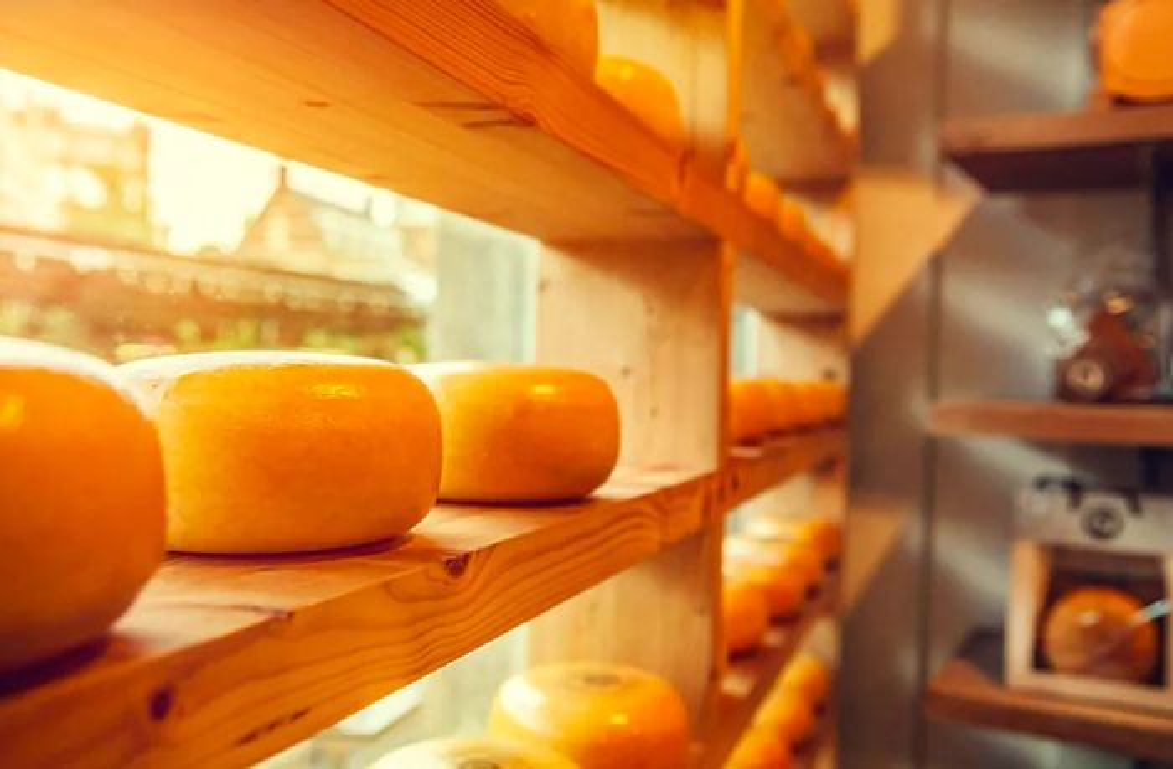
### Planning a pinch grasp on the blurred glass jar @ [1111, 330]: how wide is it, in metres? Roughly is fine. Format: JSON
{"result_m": 0.22}

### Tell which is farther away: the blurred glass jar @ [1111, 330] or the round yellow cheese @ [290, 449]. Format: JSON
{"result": "blurred glass jar"}

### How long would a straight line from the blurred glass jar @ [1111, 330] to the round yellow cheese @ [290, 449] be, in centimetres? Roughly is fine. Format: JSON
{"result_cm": 186}

